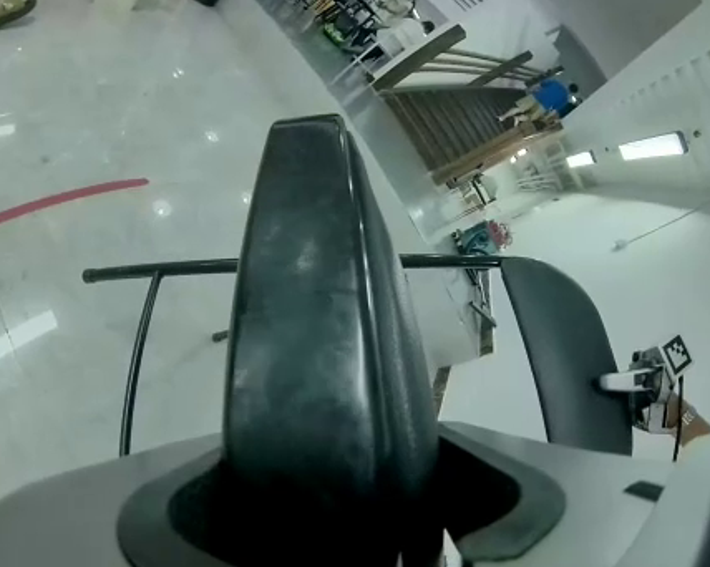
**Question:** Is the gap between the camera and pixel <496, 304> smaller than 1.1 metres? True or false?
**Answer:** False.

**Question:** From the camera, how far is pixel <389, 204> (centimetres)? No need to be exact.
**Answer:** The camera sees pixel <389, 204> at a depth of 137 centimetres.

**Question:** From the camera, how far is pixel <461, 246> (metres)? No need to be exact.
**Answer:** Pixel <461, 246> has a depth from the camera of 2.19 metres.

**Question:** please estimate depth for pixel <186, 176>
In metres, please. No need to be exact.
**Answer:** The distance from the camera to pixel <186, 176> is 0.70 metres.

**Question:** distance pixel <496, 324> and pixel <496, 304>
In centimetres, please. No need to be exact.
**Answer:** The real-world distance between pixel <496, 324> and pixel <496, 304> is approximately 34 centimetres.

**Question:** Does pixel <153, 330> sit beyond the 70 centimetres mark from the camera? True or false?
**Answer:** False.

